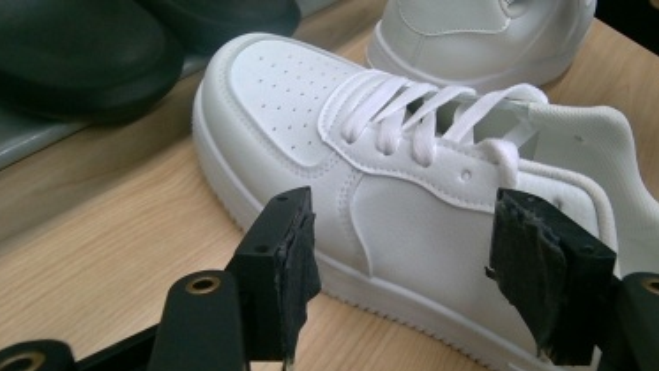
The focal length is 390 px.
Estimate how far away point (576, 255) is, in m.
0.072
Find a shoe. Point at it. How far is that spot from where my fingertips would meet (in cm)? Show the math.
Where the fingertips would meet: at (398, 237), depth ≈ 11.4 cm
Shoe: at (400, 147), depth ≈ 14.9 cm
Ahead = object depth − fingertip depth = 14.9 − 11.4 = 3.5 cm
Right of the fingertips ≈ 0.4 cm
Down from the fingertips ≈ -3.3 cm
Total distance = √(ahead² + right² + down²) = √(3.5² + 0.4² + (-3.3)²) = 4.8 cm
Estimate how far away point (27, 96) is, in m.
0.172
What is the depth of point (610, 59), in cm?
39.8
